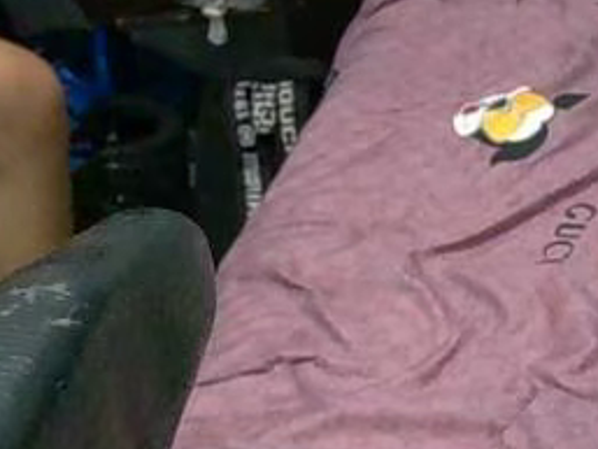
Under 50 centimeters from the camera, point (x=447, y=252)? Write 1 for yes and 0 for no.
0
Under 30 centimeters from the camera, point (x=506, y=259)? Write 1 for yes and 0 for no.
0
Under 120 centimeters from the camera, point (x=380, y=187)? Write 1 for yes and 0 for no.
1
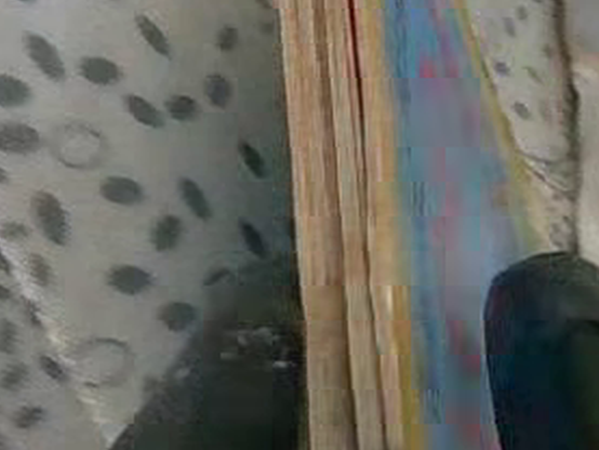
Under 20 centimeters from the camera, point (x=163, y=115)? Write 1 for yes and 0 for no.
1
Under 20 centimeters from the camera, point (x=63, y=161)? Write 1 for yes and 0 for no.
1
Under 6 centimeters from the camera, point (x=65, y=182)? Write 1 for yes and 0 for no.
0
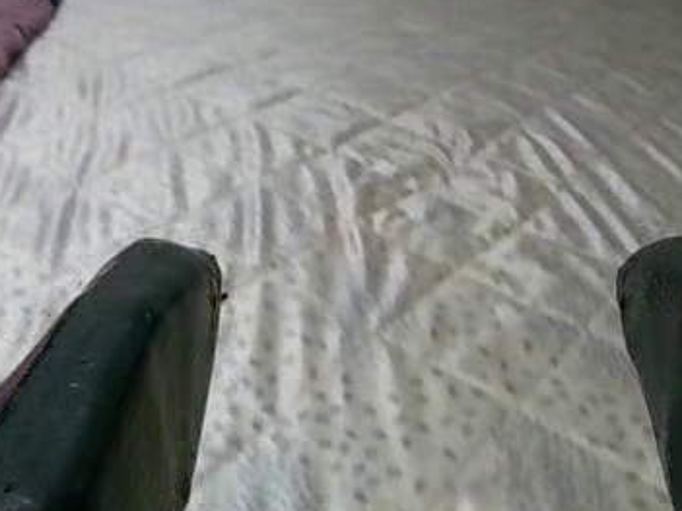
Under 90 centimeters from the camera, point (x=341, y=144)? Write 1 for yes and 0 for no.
1
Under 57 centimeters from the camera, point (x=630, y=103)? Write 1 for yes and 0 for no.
0
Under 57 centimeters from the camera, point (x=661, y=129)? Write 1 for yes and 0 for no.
0
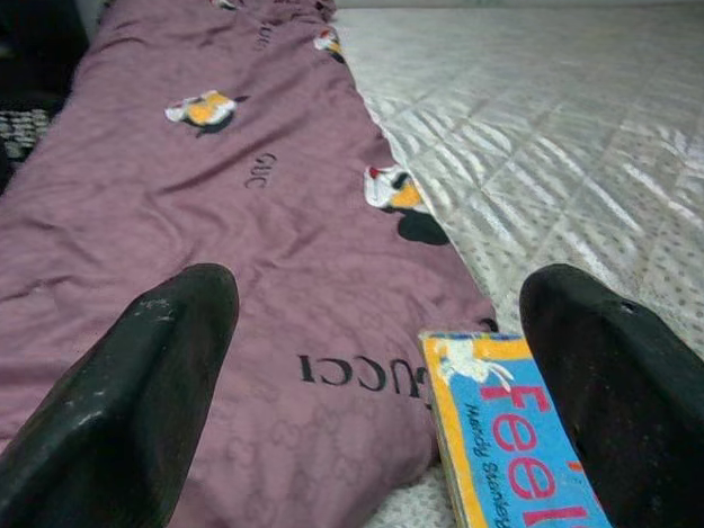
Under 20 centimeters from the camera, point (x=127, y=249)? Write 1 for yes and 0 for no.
0
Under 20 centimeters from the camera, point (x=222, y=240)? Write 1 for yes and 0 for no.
0
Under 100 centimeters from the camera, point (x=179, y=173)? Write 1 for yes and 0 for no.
1
